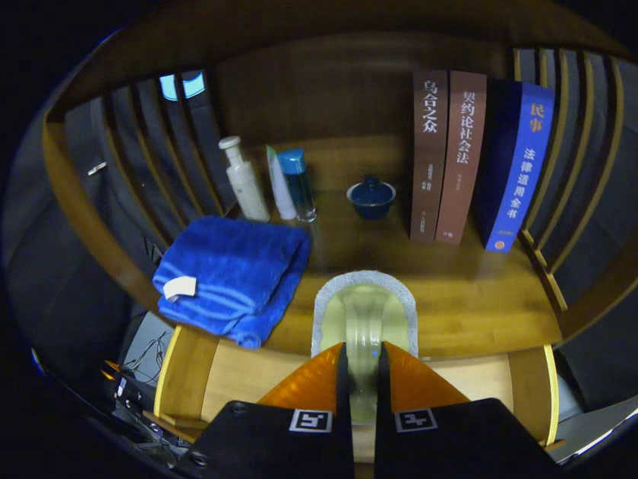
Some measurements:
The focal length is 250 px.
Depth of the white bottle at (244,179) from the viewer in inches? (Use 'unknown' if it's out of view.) 15.0 in
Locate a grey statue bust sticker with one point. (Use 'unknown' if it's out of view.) unknown
